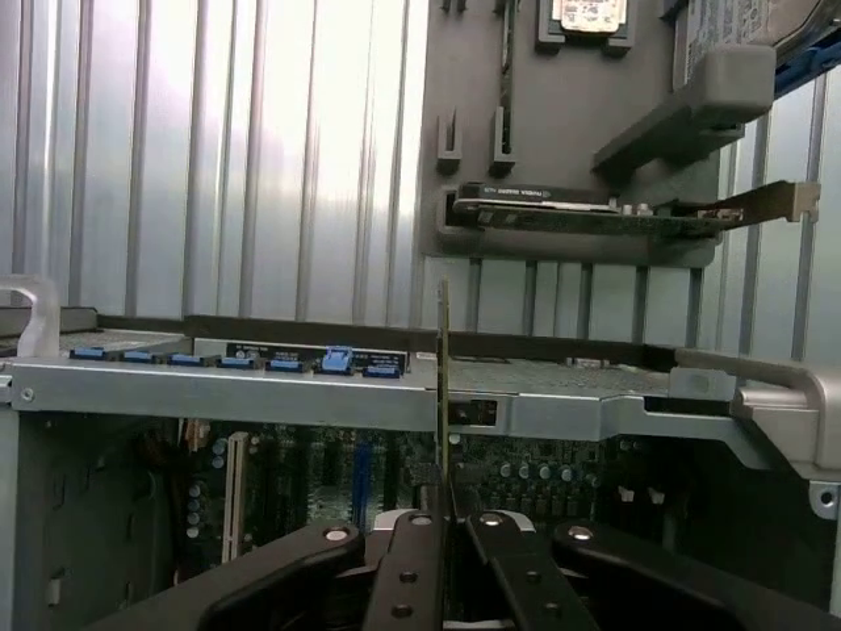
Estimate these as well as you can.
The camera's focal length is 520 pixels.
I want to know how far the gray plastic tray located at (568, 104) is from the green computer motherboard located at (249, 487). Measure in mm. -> Approximately 338 millimetres.
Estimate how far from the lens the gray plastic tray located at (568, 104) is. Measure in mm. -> Approximately 353 millimetres.
